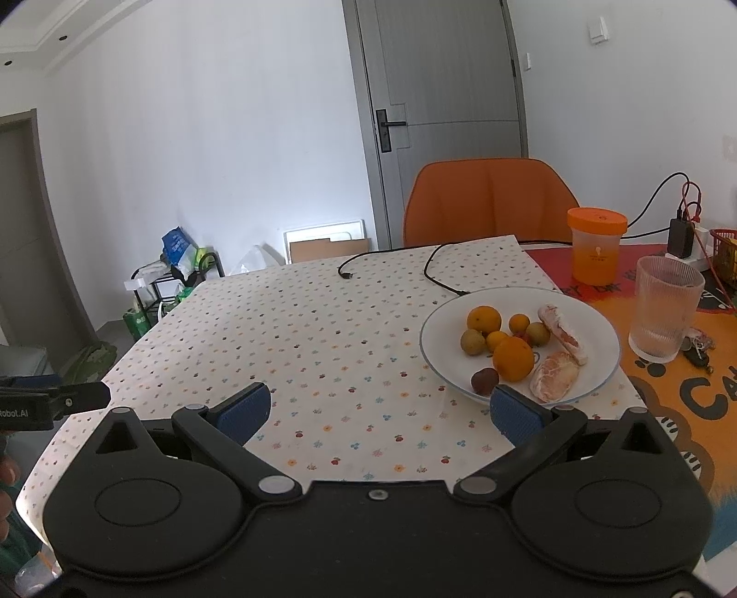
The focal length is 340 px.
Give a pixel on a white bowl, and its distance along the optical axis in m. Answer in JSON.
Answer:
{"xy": [594, 318], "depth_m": 0.317}

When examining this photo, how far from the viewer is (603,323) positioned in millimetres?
304

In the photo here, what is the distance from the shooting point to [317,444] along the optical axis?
273mm

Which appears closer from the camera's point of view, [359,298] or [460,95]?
[359,298]

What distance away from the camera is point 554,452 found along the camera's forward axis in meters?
0.064

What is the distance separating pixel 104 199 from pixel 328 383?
8.125 feet

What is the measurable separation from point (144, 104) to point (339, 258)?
1.968 m

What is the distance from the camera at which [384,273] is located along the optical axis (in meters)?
0.586

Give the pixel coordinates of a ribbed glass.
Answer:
(663, 313)

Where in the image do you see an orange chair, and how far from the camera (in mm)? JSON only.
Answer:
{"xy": [488, 203], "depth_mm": 824}

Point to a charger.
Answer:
(681,237)

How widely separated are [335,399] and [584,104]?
1294 mm

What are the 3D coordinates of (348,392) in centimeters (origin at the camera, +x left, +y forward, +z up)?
(3.0, 32.8, -8.6)

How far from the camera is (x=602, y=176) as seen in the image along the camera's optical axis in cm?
96.6

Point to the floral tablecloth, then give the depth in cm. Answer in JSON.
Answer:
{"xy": [323, 331], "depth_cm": 44.4}

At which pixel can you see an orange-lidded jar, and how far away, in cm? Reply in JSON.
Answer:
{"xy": [595, 246], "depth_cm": 42.6}

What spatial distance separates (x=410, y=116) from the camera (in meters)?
1.549

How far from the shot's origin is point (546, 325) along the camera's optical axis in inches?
12.57

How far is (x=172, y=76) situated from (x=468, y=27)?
169.6 cm

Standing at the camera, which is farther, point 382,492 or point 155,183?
point 155,183

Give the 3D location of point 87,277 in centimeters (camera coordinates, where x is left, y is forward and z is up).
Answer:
(234.3, 201.8, 22.0)

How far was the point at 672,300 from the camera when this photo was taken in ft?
0.799

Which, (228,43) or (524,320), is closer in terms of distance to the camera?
(524,320)
